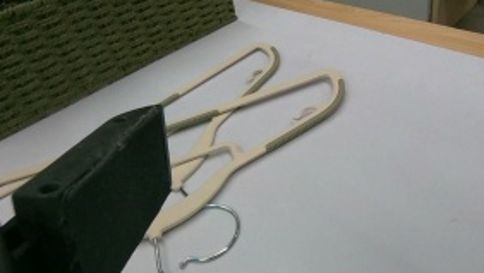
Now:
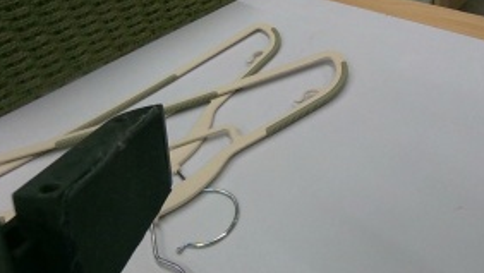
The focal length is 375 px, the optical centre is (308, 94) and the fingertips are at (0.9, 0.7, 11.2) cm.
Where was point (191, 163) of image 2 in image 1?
[193, 180]
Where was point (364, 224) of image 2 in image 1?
[362, 236]
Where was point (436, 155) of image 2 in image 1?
[432, 168]
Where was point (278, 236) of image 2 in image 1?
[278, 249]
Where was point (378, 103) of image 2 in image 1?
[375, 119]
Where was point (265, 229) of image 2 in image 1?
[265, 243]
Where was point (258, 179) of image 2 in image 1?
[259, 194]
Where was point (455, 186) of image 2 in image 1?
[452, 197]
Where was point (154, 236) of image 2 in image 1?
[157, 251]
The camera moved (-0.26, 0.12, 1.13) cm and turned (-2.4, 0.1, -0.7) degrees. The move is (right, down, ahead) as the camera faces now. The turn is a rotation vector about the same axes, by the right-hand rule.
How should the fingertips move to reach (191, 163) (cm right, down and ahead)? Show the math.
Same point in image 1: (193, 180)
Lens distortion: small
With the camera's turn undone = (193, 180) rotated by (2.4, -0.1, 0.7) degrees = (192, 162)
Shift in x = 192 - 191 = 1 px, too small to triangulate
Depth by eye ≈ 30.7 cm
Right of the camera ≈ -9.6 cm
Down from the camera ≈ 5.8 cm
From the fingertips = (right, down, depth) - fingertips = (-9.6, 5.8, 30.7) - (0.9, 0.7, 11.2) = (-10.5, 5.1, 19.5) cm
Would the fingertips close on that exact spot? no
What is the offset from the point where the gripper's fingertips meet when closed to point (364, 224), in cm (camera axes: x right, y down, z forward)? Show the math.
Same point in image 1: (362, 236)
Lens distortion: small
With the camera's turn undone = (362, 236) rotated by (2.4, -0.1, 0.7) degrees = (359, 219)
Shift in x = 359 - 364 = -5 px, too small to triangulate
Depth by eye ≈ 24.8 cm
Right of the camera = (x - centre x) * depth / focal length = (364 - 308) * 24.8 / 375 = 3.7 cm
Down from the camera = (y - centre y) * depth / focal length = (224 - 94) * 24.8 / 375 = 8.6 cm
From the fingertips = (right, down, depth) - fingertips = (3.7, 8.6, 24.8) - (0.9, 0.7, 11.2) = (2.8, 7.9, 13.6) cm
Would the fingertips close on that exact spot? no
